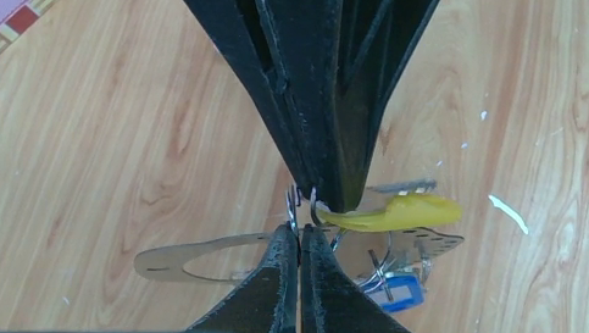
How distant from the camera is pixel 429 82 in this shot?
0.384m

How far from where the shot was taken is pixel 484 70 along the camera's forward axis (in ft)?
1.237

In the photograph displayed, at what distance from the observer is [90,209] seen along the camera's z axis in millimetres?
420

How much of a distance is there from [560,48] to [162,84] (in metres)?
0.307

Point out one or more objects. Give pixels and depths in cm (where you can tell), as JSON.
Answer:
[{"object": "keyring", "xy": [200, 260]}, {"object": "flat red-and-white card", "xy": [5, 0], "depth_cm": 49.3}, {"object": "keys", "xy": [395, 214], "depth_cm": 14.2}, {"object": "wood-grain worktop", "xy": [84, 159], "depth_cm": 43.7}, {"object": "blue tag", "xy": [398, 293]}]

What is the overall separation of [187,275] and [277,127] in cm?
28.4

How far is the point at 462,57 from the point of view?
1.260ft

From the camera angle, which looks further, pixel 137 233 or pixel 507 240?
pixel 137 233

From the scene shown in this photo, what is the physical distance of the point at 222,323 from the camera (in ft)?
0.266

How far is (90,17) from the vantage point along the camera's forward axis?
0.487 meters

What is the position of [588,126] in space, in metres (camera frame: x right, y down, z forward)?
(0.196, -0.027, 0.346)

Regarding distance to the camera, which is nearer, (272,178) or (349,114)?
(349,114)

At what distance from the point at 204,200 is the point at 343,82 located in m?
0.300

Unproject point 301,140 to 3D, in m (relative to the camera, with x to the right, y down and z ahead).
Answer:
(0.002, -0.006, 0.117)

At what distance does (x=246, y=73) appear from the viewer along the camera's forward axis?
0.110 m

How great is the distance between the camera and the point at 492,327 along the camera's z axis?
32.1 cm

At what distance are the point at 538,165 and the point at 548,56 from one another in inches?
3.22
